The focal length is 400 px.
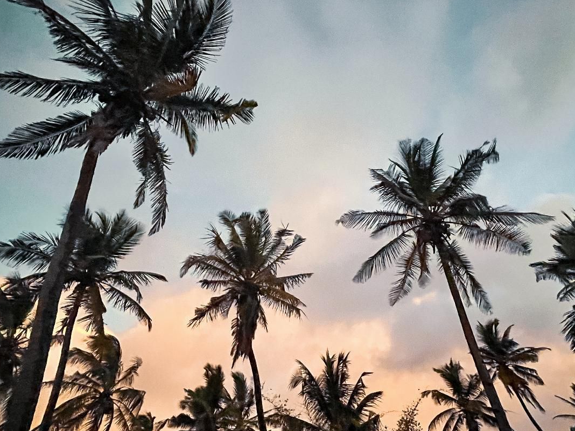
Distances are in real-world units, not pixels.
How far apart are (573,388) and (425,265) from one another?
25.3m

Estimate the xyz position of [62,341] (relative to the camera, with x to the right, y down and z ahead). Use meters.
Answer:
(-9.78, 5.55, 17.59)

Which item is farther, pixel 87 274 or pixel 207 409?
pixel 207 409

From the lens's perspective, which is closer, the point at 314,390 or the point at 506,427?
the point at 506,427

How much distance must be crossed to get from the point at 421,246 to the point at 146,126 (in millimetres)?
11545

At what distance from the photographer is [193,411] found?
2428cm

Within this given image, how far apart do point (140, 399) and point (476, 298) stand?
1896cm

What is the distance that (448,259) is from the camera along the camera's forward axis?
15760mm

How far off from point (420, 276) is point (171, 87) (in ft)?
41.1

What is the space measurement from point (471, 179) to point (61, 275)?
1474 cm

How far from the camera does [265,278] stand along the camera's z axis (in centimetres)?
1857

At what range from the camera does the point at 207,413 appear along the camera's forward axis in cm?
2343

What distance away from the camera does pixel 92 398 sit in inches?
889

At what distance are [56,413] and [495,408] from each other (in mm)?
20630

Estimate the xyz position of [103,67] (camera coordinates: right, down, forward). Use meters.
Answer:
(-4.11, -3.31, 9.32)

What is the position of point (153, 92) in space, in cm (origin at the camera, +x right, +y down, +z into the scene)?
(-310, -285, 961)

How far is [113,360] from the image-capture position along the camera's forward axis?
2293 centimetres

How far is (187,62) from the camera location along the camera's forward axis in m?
10.1

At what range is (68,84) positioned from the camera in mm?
9283

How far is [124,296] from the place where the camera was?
17.6 metres

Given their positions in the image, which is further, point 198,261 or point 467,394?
point 467,394

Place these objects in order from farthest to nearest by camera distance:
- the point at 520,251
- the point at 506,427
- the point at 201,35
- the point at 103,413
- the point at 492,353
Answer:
1. the point at 492,353
2. the point at 103,413
3. the point at 520,251
4. the point at 506,427
5. the point at 201,35

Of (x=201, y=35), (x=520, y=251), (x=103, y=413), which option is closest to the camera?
(x=201, y=35)
